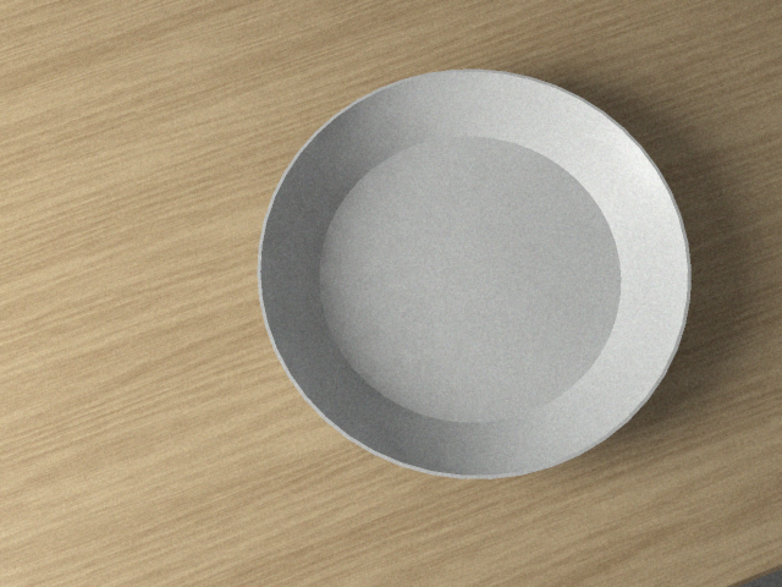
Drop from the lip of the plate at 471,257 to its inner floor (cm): 1.9 centimeters
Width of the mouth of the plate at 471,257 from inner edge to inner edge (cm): 17.9 centimeters
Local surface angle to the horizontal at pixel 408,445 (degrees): 40 degrees
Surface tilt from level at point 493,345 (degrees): 0 degrees
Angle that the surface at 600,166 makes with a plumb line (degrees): 53 degrees
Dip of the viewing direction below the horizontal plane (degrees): 73 degrees
